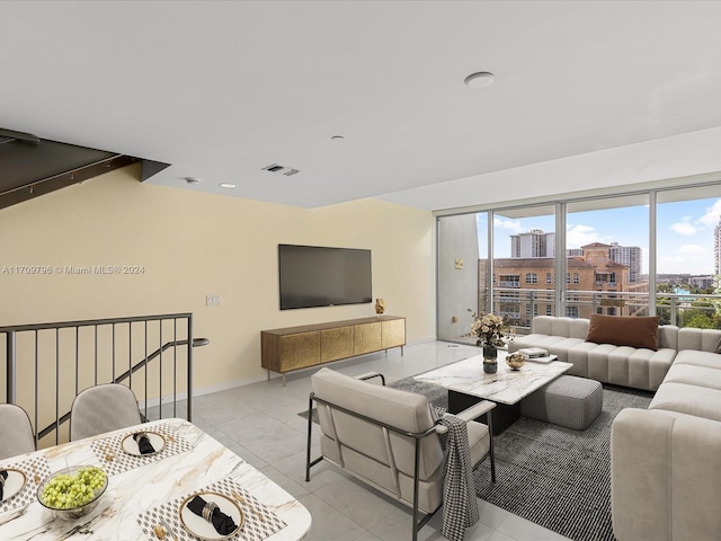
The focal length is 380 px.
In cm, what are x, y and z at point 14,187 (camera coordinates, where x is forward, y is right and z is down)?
(269, -243, -58)

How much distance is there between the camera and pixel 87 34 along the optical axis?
1.53 meters

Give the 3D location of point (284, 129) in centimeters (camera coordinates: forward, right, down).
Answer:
(253, -50, -93)

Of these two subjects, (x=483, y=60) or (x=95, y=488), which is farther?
(x=483, y=60)

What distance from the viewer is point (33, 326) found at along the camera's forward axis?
246 cm

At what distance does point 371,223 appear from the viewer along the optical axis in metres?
6.49

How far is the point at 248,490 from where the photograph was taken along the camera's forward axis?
52.8 inches

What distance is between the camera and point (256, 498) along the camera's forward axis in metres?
1.30

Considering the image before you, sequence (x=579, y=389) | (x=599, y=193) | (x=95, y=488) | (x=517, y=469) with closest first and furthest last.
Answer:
(x=95, y=488)
(x=517, y=469)
(x=579, y=389)
(x=599, y=193)

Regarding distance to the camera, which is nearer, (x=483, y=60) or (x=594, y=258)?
(x=483, y=60)

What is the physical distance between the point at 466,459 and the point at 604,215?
17.5ft

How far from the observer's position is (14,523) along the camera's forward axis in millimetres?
1154

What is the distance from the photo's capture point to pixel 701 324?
17.1ft

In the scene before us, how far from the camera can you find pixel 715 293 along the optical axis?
5066 millimetres

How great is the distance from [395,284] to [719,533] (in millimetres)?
5417

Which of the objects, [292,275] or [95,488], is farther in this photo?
[292,275]

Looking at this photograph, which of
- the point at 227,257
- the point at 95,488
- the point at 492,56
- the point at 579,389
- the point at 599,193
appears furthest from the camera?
the point at 599,193

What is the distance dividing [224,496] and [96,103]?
7.04ft

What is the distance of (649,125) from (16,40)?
3.43 meters

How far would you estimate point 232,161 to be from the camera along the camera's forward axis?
3246 mm

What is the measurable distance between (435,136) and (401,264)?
4413mm

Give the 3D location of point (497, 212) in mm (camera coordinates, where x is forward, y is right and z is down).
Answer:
(6883, 2463, -1044)

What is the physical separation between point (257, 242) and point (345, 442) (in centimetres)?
321
